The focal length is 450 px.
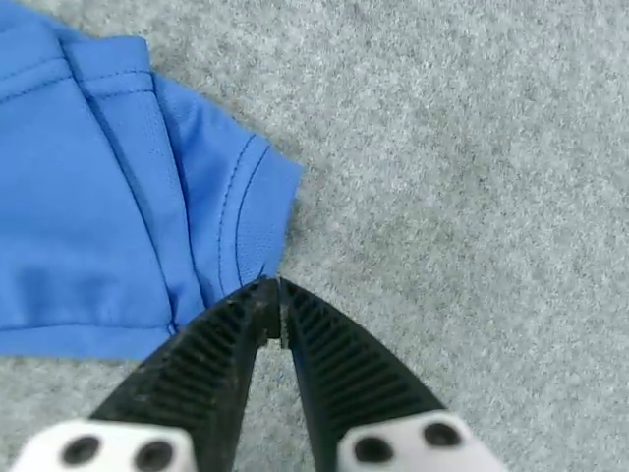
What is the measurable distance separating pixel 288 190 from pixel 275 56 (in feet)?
0.186

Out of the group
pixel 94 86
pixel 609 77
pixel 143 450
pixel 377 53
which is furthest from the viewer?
pixel 609 77

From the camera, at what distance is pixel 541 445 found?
25.7cm

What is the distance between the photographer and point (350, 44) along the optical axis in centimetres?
19.7

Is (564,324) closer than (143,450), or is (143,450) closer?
(143,450)

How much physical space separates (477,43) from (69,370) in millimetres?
231

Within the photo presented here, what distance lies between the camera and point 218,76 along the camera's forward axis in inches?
7.17

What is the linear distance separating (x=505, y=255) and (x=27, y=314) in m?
0.221

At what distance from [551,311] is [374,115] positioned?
5.88 inches

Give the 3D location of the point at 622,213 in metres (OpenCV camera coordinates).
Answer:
(0.180, -0.009, 0.257)

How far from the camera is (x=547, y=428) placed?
0.846 ft

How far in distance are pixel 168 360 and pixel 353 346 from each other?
0.136 feet

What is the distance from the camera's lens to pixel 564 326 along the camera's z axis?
0.826ft

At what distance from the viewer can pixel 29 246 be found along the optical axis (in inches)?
6.61

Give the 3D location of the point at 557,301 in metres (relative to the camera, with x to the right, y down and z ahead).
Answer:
(0.138, 0.040, 0.249)

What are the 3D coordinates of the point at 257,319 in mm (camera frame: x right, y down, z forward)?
(-13, 24, 118)

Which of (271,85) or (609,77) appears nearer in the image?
(271,85)

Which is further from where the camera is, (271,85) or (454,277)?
(454,277)

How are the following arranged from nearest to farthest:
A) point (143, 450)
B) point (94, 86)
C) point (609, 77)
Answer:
1. point (143, 450)
2. point (94, 86)
3. point (609, 77)

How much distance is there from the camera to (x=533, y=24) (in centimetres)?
22.5

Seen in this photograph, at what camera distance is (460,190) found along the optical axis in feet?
0.730

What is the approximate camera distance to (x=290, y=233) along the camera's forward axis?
0.651 feet

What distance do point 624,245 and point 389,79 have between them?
175mm
